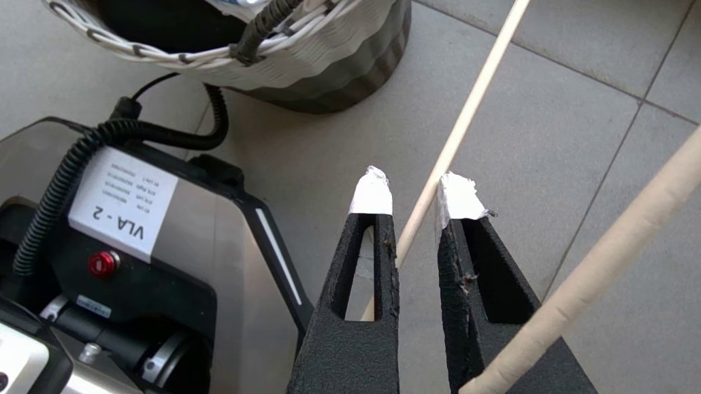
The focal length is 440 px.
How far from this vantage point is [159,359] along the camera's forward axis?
533mm

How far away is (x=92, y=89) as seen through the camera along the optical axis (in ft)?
2.502

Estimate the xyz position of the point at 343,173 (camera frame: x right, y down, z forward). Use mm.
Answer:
(-10, -35, 691)

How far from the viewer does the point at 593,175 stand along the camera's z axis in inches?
24.81

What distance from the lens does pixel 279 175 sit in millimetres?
708

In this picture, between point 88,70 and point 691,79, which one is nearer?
point 691,79

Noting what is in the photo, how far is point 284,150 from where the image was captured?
27.78 inches

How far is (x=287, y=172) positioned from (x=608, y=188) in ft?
1.586

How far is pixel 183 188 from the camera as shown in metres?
0.463

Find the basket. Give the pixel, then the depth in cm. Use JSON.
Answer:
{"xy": [320, 46], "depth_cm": 37.9}

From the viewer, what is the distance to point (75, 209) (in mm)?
486

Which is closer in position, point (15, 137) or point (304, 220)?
point (15, 137)

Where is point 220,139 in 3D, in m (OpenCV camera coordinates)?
(-0.185, -0.082, 0.649)

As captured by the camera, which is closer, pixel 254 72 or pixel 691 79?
pixel 254 72

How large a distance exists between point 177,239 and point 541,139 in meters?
0.509

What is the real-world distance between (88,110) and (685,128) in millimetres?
929

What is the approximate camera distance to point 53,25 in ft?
2.523

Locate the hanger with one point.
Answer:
(653,189)

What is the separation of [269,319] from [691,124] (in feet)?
2.063
